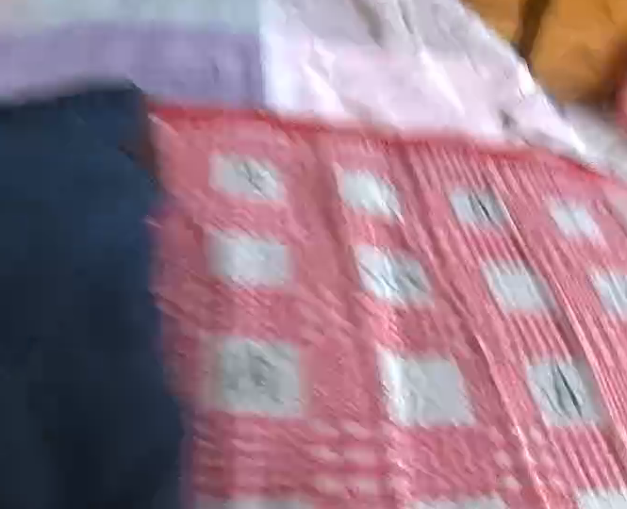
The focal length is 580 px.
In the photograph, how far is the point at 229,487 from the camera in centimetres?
20.5

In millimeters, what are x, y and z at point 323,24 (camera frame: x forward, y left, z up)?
(660, -13, 277)

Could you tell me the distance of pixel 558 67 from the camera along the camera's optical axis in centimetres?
177.0

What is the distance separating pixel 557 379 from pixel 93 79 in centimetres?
42.9

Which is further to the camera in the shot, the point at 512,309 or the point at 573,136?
the point at 573,136

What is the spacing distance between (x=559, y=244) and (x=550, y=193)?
70 millimetres

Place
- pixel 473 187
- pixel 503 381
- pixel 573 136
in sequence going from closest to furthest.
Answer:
pixel 503 381
pixel 473 187
pixel 573 136

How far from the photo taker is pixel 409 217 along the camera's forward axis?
1.222 ft

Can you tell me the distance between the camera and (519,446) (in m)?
0.245

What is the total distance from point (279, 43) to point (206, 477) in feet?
1.592

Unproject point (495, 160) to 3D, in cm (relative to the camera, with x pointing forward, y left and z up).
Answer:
(45.9, -14.7, 8.0)

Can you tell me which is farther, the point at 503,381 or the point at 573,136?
the point at 573,136

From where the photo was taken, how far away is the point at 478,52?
0.690m

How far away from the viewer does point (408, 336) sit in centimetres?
28.8

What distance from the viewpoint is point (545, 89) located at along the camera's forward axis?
71.82 inches

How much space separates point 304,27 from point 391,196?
34.3 centimetres

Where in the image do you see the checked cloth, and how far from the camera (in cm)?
[503,378], 27.7 cm

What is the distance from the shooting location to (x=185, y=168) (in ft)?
1.224
